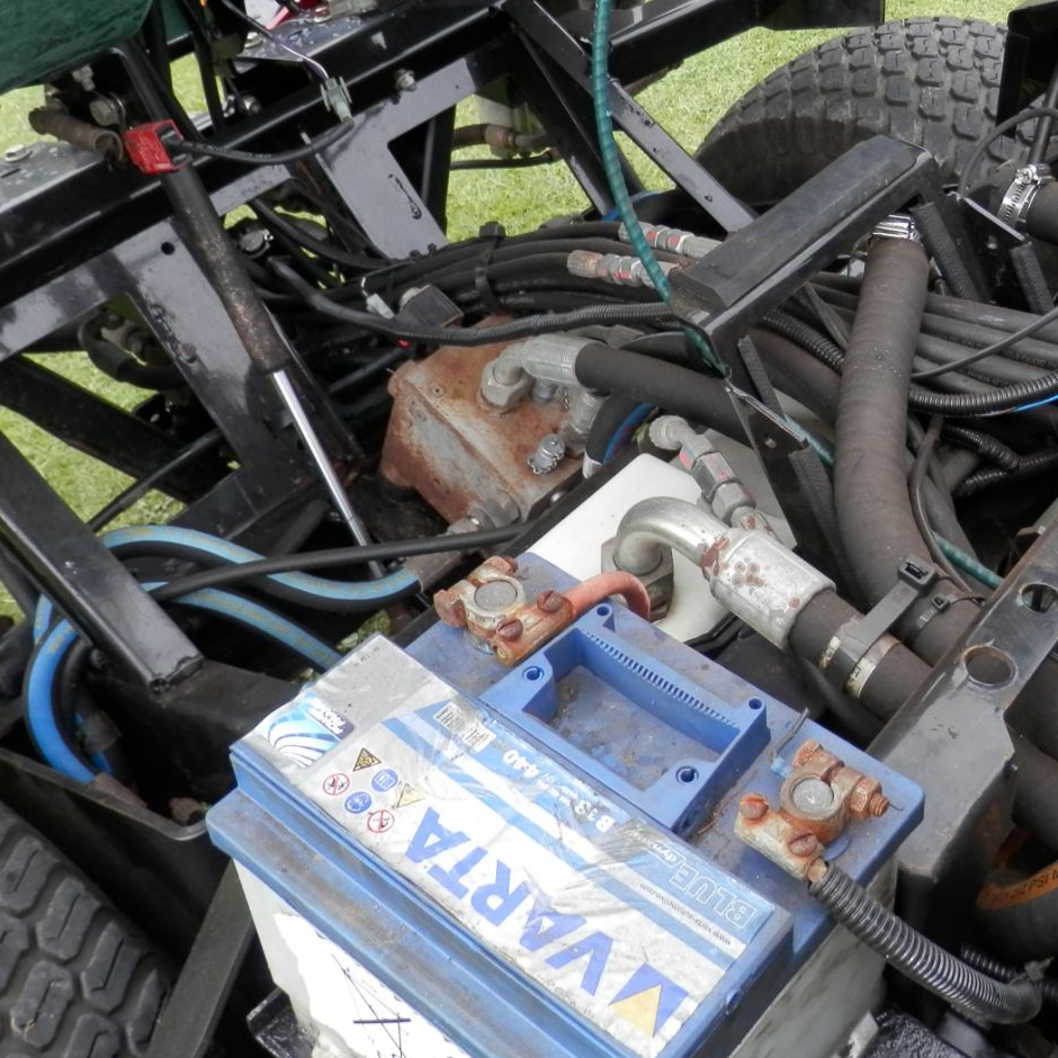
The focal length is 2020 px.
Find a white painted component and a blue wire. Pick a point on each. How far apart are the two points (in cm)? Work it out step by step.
White painted component: pixel (607, 521), depth ≈ 110.2 cm
Blue wire: pixel (200, 600), depth ≈ 115.9 cm
Difference in the image plane ≈ 24.2 cm
Depth difference = 115.9 - 110.2 = 5.7 cm
Distance = √(difference in the image plane² + depth difference²) = √(24.2² + 5.7²) = 24.9 cm
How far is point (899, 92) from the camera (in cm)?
154.5
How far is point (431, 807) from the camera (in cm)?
80.3
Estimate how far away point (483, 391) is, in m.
1.259
